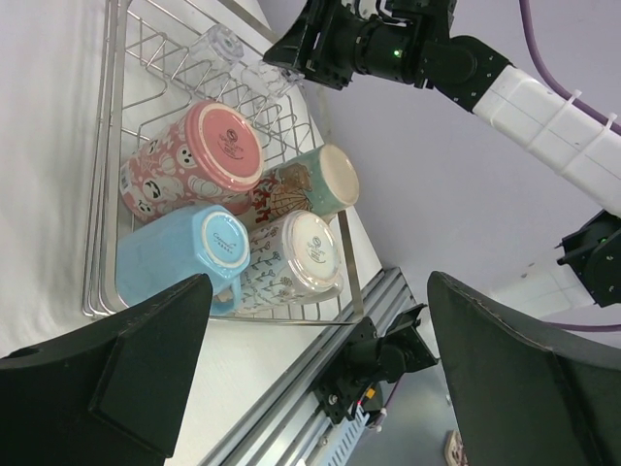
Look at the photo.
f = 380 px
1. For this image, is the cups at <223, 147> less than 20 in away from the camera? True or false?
true
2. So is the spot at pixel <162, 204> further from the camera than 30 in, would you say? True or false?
false
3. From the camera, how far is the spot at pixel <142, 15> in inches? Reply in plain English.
The z-distance from the camera to the spot at pixel <142, 15> is 19.6 in.
